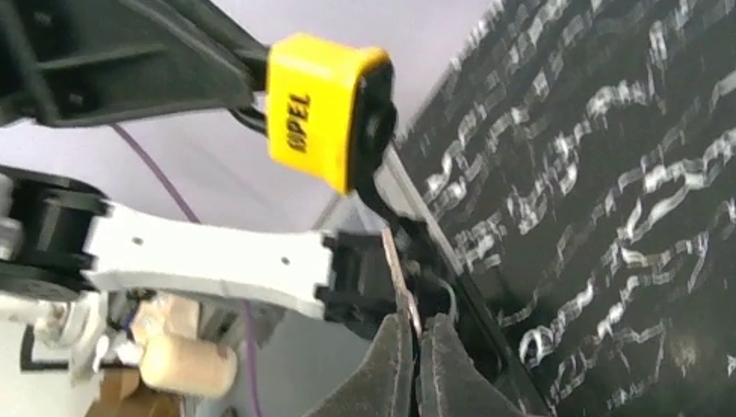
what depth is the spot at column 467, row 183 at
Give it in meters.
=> The camera is 0.694 m from the spot at column 467, row 183.
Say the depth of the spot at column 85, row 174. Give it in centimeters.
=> About 79.8 cm.
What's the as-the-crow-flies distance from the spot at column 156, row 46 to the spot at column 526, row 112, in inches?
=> About 19.0 in apart.
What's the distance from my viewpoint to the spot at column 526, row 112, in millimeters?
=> The camera is 658 mm from the spot at column 526, row 112.
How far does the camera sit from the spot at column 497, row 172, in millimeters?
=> That's 659 mm.
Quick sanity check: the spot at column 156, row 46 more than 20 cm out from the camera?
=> yes
